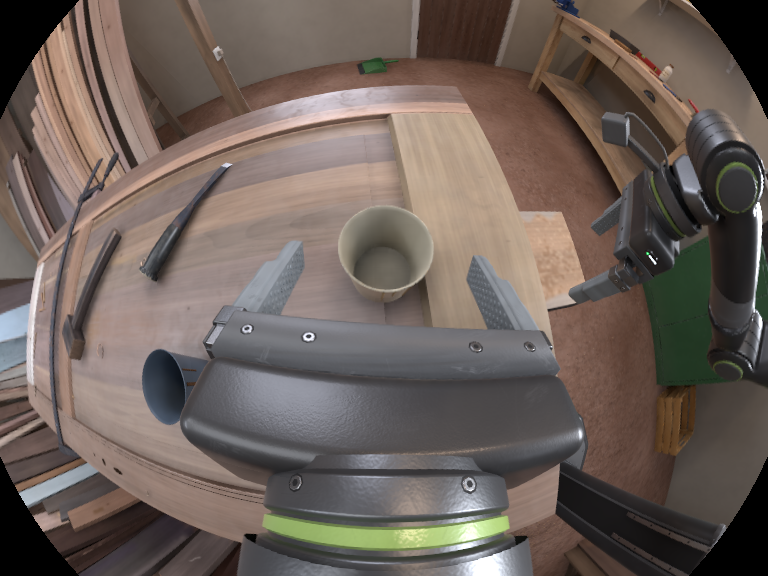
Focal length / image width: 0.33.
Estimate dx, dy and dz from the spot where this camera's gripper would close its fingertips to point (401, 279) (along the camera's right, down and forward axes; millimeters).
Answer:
(19, 8, 147)

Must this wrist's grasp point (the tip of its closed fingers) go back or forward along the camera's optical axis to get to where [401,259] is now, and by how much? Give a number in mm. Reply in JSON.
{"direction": "forward", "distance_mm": 154}

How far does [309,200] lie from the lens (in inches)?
13.63

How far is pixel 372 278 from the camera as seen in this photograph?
12.13 inches

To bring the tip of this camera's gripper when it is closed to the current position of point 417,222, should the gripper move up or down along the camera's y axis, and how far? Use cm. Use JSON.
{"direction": "up", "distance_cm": 4.8}

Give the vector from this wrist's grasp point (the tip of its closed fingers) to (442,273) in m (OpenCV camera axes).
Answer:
(0.069, 0.000, 0.140)

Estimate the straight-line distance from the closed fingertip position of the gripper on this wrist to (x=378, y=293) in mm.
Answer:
81

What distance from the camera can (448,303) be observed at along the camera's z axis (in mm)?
293

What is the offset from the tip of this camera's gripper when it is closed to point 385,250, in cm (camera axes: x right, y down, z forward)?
(-0.1, -3.0, 15.7)

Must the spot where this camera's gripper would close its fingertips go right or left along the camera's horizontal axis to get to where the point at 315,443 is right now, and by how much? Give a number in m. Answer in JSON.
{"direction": "left", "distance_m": 0.017}

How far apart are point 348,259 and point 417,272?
77mm

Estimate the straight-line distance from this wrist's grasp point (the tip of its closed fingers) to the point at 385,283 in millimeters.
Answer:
145

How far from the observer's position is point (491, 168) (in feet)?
1.144

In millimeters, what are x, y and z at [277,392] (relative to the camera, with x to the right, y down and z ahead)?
(-26, 25, 54)

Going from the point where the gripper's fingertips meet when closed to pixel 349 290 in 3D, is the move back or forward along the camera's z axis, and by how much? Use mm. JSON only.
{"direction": "forward", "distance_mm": 146}

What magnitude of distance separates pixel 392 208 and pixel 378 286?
0.099 meters

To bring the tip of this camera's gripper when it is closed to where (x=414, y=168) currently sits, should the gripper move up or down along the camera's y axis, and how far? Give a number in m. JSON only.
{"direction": "up", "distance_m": 0.161}

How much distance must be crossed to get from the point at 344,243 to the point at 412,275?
0.096 meters

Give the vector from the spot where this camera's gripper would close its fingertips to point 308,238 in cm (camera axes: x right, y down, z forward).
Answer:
(-10.5, -4.9, 16.6)

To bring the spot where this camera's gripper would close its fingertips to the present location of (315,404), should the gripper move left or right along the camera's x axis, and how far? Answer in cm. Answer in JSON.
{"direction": "left", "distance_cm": 1.8}
